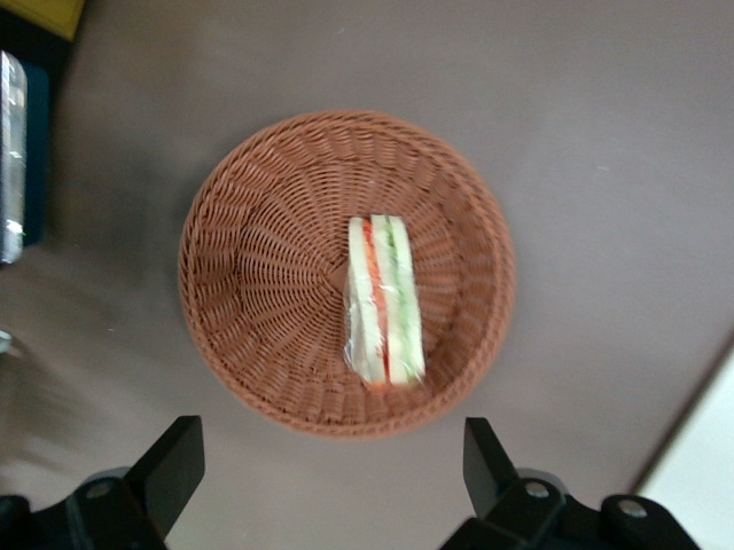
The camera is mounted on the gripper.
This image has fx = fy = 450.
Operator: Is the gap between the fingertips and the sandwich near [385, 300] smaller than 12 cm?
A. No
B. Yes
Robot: A
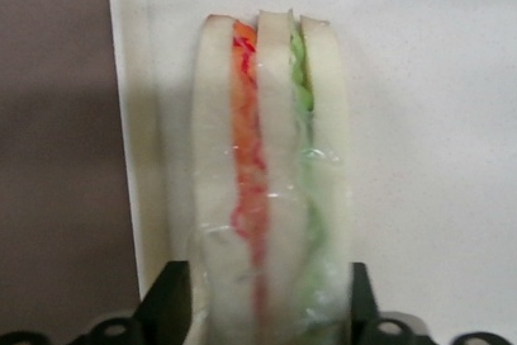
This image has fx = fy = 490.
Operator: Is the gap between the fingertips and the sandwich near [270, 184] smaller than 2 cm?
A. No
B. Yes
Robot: A
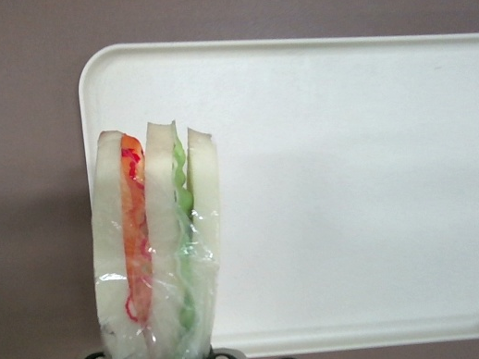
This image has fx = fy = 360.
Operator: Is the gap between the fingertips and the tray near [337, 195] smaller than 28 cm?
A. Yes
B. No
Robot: A
